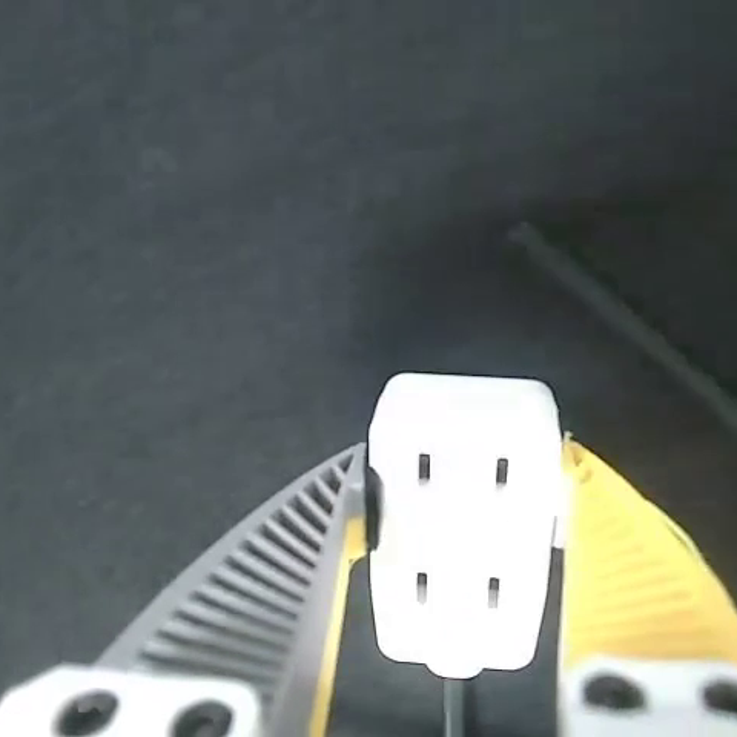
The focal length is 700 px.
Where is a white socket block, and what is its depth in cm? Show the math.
Location: (465, 449)
Edges: (381, 526), (555, 526)
Apparent size = 555 - 381 = 174 px
Physical size ≈ 2.8 cm
Depth = focal length * physical size / apparent size = 700 * 2.8 / 174 = 11.3 cm
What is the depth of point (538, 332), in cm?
12.1
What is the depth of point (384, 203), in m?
0.117
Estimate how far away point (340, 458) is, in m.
0.113
